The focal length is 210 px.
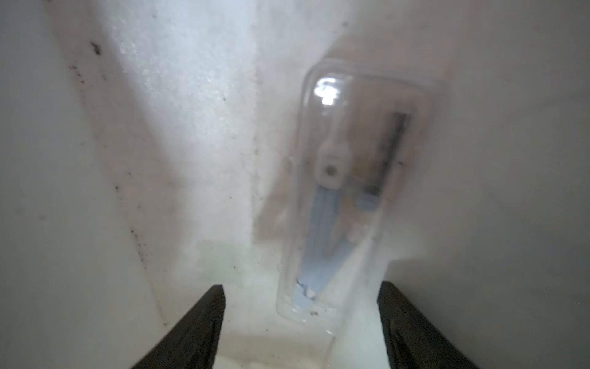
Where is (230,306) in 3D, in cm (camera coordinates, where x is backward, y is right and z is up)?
(-14.2, -4.4, -7.9)

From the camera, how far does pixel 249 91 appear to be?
0.082 m

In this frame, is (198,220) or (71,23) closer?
(71,23)

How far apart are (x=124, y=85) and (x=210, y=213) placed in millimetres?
65

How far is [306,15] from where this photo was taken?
71 mm

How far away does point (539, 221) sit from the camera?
0.062 m

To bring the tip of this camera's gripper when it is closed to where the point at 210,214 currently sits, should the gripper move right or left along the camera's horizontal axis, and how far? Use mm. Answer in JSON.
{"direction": "left", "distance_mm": 47}

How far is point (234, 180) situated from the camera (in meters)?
0.102

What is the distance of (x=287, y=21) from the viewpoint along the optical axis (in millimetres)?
72

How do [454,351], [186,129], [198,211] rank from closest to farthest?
[454,351] < [186,129] < [198,211]

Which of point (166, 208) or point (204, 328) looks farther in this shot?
point (166, 208)

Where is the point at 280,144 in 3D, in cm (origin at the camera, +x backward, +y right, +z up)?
(-9.1, -0.6, 1.6)

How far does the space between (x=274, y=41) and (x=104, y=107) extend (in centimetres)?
8.1

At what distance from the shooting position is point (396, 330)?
0.086 metres

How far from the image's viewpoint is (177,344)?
0.214ft

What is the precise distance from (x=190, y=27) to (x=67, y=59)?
5.6 cm

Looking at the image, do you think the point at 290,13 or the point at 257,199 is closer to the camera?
the point at 290,13

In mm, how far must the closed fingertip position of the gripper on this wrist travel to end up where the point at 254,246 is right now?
37

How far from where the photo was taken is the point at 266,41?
7.4 centimetres

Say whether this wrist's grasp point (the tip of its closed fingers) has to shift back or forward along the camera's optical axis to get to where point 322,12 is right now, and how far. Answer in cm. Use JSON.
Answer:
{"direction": "back", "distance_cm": 2.5}

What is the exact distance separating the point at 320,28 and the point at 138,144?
0.306 feet

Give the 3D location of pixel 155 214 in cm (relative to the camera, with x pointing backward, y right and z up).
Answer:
(-11.7, -7.9, -1.7)

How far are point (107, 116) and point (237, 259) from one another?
0.093 m

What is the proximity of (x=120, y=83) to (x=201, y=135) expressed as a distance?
0.036 m

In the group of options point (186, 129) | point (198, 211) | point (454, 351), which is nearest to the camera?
point (454, 351)

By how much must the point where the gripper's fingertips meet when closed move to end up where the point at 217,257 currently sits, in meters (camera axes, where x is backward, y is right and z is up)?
(-0.031, -0.047, 0.008)

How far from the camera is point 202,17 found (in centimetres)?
7.3
